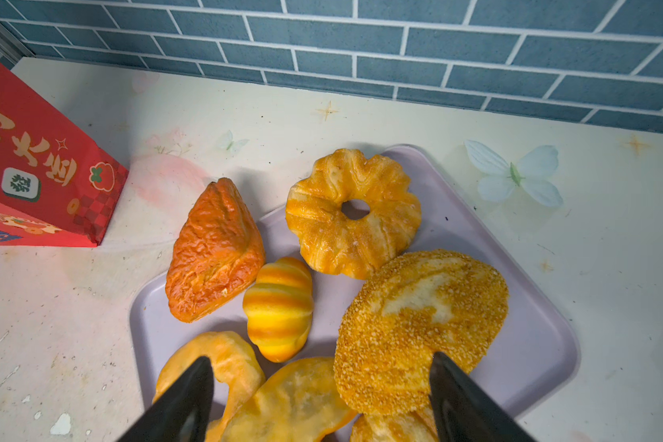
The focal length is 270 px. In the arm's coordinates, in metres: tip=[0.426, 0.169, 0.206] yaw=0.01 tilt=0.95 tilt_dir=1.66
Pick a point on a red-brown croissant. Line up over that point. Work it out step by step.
Red-brown croissant: pixel (213, 254)
Going straight down, the gripper lands at: (334, 366)
Offset right in the picture ≈ -0.115 m
Offset up in the picture ≈ 0.092 m
Picture right, in the arm's axes = (cos(yaw), sin(yaw)) = (cos(0.01), sin(0.01)) = (1.000, 0.010)
Picture up, in the arm's axes = (-sin(yaw), cos(yaw)) = (-0.010, 1.000)
Move = offset right * picture right + offset up * picture up = -0.115 * (1.000, 0.010) + 0.092 * (-0.010, 1.000) = (-0.116, 0.091) m
Goal = tip + move = (0.426, 0.169) + (-0.116, 0.091) = (0.310, 0.260) m
Length of the move = sqrt((-0.116)^2 + 0.091^2) = 0.147 m
Lined up before moving (within 0.02 m)? 0.147 >= 0.02, so no
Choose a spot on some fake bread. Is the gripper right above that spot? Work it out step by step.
Fake bread: pixel (279, 307)
Going straight down, the gripper lands at: (334, 366)
Offset right in the picture ≈ -0.048 m
Offset up in the picture ≈ 0.043 m
Picture right, in the arm's axes = (cos(yaw), sin(yaw)) = (cos(0.01), sin(0.01)) = (1.000, 0.010)
Picture up, in the arm's axes = (-sin(yaw), cos(yaw)) = (-0.010, 1.000)
Move = offset right * picture right + offset up * picture up = -0.048 * (1.000, 0.010) + 0.043 * (-0.010, 1.000) = (-0.048, 0.043) m
Goal = tip + move = (0.426, 0.169) + (-0.048, 0.043) = (0.378, 0.212) m
Length of the move = sqrt((-0.048)^2 + 0.043^2) = 0.064 m
Lined up (within 0.02 m)? 0.064 >= 0.02, so no
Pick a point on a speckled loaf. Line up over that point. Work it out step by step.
Speckled loaf: pixel (419, 328)
Going straight down, the gripper lands at: (334, 366)
Offset right in the picture ≈ 0.064 m
Offset up in the picture ≈ 0.022 m
Picture right, in the arm's axes = (cos(yaw), sin(yaw)) = (cos(0.01), sin(0.01)) = (1.000, 0.010)
Picture up, in the arm's axes = (-sin(yaw), cos(yaw)) = (-0.010, 1.000)
Move = offset right * picture right + offset up * picture up = 0.064 * (1.000, 0.010) + 0.022 * (-0.010, 1.000) = (0.064, 0.023) m
Goal = tip + move = (0.426, 0.169) + (0.064, 0.023) = (0.490, 0.192) m
Length of the move = sqrt(0.064^2 + 0.023^2) = 0.068 m
Lined up before moving (within 0.02 m)? 0.068 >= 0.02, so no
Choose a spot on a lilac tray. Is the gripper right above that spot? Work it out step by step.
Lilac tray: pixel (527, 357)
Going straight down, the gripper lands at: (334, 366)
Offset right in the picture ≈ 0.175 m
Offset up in the picture ≈ 0.004 m
Picture right, in the arm's axes = (cos(yaw), sin(yaw)) = (cos(0.01), sin(0.01)) = (1.000, 0.010)
Picture up, in the arm's axes = (-sin(yaw), cos(yaw)) = (-0.010, 1.000)
Move = offset right * picture right + offset up * picture up = 0.175 * (1.000, 0.010) + 0.004 * (-0.010, 1.000) = (0.175, 0.006) m
Goal = tip + move = (0.426, 0.169) + (0.175, 0.006) = (0.601, 0.175) m
Length of the move = sqrt(0.175^2 + 0.006^2) = 0.175 m
Lined up (within 0.02 m)? 0.175 >= 0.02, so no
